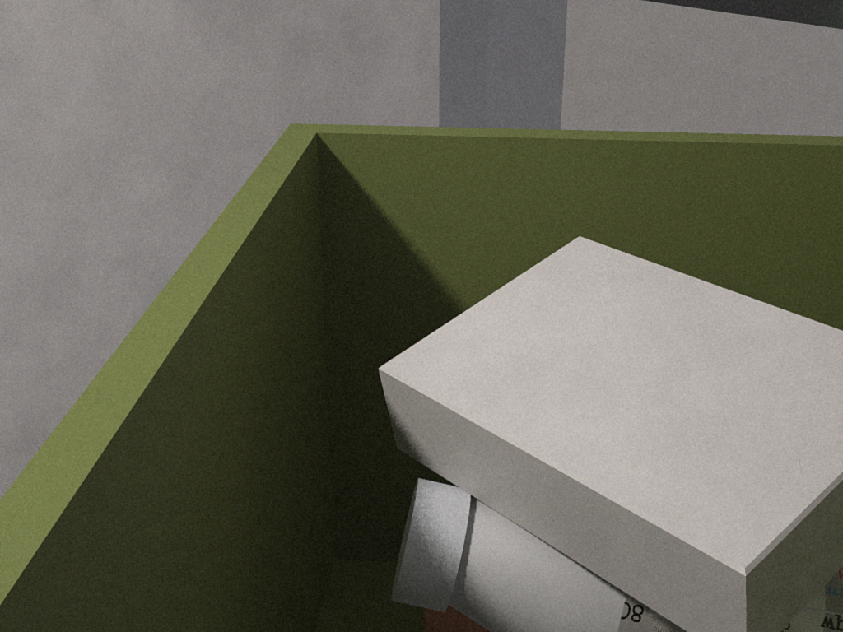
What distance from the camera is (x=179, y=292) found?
0.755 ft

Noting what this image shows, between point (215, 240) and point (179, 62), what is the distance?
0.490 metres

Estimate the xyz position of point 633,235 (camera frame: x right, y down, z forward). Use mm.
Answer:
(68, -26, 349)

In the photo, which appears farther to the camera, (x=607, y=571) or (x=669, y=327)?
(x=669, y=327)

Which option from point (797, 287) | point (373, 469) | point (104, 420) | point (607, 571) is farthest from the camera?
point (373, 469)

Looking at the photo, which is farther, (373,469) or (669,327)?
(373,469)

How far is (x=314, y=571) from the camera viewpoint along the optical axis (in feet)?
1.214

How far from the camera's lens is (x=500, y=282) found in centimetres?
36.0

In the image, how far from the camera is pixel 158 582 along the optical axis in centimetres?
20.3

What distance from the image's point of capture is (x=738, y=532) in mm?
202

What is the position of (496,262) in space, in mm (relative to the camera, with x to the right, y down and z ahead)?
(25, -18, 357)

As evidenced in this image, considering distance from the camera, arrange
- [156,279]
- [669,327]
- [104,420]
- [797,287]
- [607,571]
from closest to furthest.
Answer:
[104,420] < [607,571] < [669,327] < [797,287] < [156,279]

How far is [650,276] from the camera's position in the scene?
0.278 meters

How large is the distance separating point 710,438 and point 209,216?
0.588 metres

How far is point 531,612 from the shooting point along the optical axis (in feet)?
0.811

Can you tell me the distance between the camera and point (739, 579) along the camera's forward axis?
0.196 meters

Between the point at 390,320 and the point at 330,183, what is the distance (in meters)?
0.052

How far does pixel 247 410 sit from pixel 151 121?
0.488m

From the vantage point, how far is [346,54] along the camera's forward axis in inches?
31.56

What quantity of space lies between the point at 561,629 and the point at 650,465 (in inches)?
1.96

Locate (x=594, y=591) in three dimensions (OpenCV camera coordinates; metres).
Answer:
(0.039, 0.062, 0.244)

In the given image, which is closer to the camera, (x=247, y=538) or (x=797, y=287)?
(x=247, y=538)

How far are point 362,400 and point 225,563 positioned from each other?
137 mm
